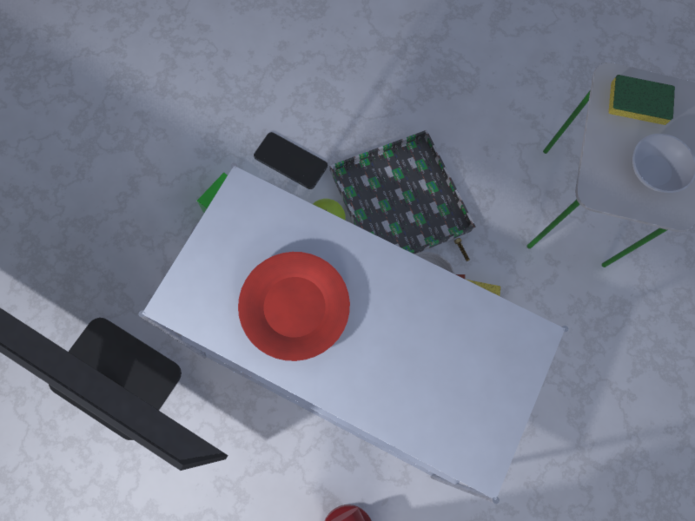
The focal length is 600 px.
Question: Checking: how far is the plate seen at column 294, row 306 from my camera right now in mm? Use a full sentence.
Answer: In this image, the depth of the plate seen at column 294, row 306 is roughly 803 mm.

Question: Now determine: the monitor seen at column 105, row 394 or the sponge seen at column 641, row 100, which is farther from the camera? Use a full sentence.
Answer: Of the pair the monitor seen at column 105, row 394 and the sponge seen at column 641, row 100, the one farther out is the sponge.

Question: How far is the tray seen at column 403, row 194 from where the picture was taken in mm? Use a full sentence.
Answer: The distance from the camera to the tray seen at column 403, row 194 is 1336 mm.

Question: The surface at column 380, row 227 is how far from the camera in mm? Use a full sentence.
Answer: The picture puts the surface at column 380, row 227 at a depth of 1312 mm.

Question: Need the camera-distance difference: the surface at column 7, row 503 minus the surface at column 367, row 306. Answer in mm. Use a full sentence.
Answer: Behind the surface at column 367, row 306, at a greater camera distance, sits the surface at column 7, row 503, by 321 mm.

Question: Guess how far the surface at column 371, row 52 is from the lens. Answer in mm. Use a full sentence.
Answer: Seen from the camera, the surface at column 371, row 52 lies at a depth of 1437 mm.

Question: how much further is the surface at column 446, row 239 than the surface at column 633, row 111 from the cam
Answer in mm. Use a full sentence.
Answer: Seen from the camera, the surface at column 446, row 239 lies further off than the surface at column 633, row 111 by about 245 mm.

Question: How far from the camera would you say the surface at column 432, row 177 is in mm? Use a full sentence.
Answer: The surface at column 432, row 177 has a depth from the camera of 1350 mm.

